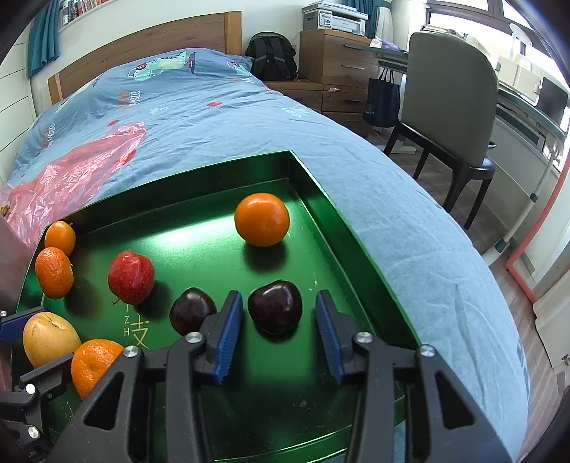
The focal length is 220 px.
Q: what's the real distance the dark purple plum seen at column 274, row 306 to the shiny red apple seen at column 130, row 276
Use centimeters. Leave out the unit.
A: 9.0
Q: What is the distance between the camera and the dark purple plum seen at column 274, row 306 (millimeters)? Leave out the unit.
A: 107
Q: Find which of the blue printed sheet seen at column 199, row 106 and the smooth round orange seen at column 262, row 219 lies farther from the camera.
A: blue printed sheet
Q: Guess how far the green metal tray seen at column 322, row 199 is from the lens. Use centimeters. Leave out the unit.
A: 15.5
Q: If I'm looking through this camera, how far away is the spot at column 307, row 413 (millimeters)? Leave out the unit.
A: 88
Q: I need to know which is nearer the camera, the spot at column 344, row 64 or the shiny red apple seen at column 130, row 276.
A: shiny red apple seen at column 130, row 276
